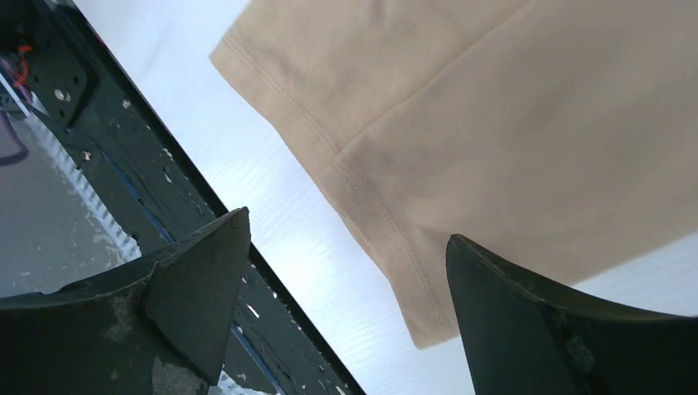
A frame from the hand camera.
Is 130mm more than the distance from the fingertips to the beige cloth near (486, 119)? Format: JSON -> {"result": true}
